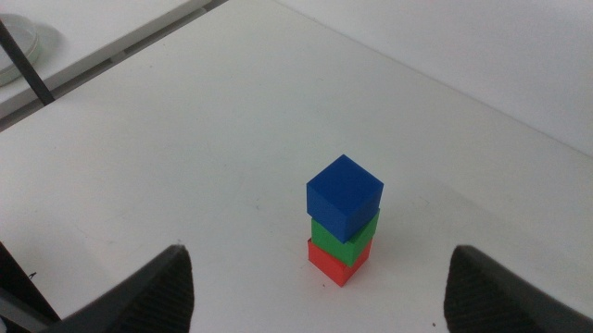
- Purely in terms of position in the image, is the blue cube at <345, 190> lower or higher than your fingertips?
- In the image, the blue cube at <345, 190> appears higher than the fingertips.
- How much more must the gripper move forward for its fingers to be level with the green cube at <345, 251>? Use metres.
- About 0.254 metres, forward only.
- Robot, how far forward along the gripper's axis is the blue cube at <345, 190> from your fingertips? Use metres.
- Approximately 0.241 metres.
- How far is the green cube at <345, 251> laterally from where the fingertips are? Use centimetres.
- It comes to 3.9 centimetres right.
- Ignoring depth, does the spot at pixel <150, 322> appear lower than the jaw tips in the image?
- Yes.
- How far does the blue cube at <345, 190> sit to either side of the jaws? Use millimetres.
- 35 millimetres right to line up with the blue cube at <345, 190>.
